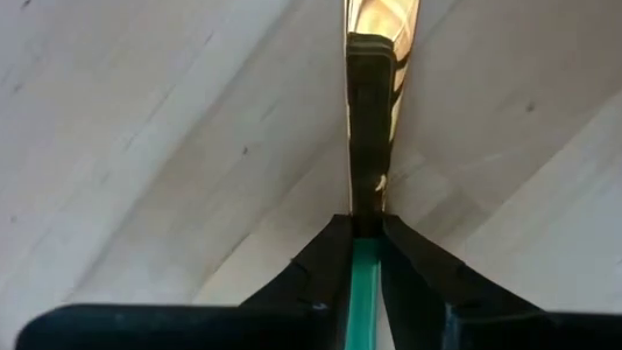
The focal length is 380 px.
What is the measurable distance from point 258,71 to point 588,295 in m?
0.106

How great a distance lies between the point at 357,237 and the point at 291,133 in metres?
0.031

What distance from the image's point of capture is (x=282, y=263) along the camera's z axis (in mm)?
104

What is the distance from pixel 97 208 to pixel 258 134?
4.9 cm

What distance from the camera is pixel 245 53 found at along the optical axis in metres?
0.089

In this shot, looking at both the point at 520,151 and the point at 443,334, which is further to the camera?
the point at 520,151

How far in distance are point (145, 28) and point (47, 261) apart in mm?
72

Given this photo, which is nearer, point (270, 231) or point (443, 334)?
point (443, 334)

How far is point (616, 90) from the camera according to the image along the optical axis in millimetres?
86

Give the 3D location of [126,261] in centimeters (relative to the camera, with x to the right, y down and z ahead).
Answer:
(-5.2, 2.4, 10.7)

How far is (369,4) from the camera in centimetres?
8.3

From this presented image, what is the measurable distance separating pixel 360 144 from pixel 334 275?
0.035 m

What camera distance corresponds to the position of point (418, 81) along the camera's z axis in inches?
3.38

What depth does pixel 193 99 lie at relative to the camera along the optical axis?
9.3 centimetres

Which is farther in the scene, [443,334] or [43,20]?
[43,20]

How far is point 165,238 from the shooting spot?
0.104 meters

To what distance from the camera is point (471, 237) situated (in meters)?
0.098

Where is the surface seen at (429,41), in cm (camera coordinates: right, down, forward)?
(2.7, -3.0, 8.4)

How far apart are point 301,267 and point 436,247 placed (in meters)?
0.031

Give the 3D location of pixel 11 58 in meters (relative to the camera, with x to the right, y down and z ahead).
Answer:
(-0.074, -0.028, 0.093)

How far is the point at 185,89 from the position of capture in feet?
0.303
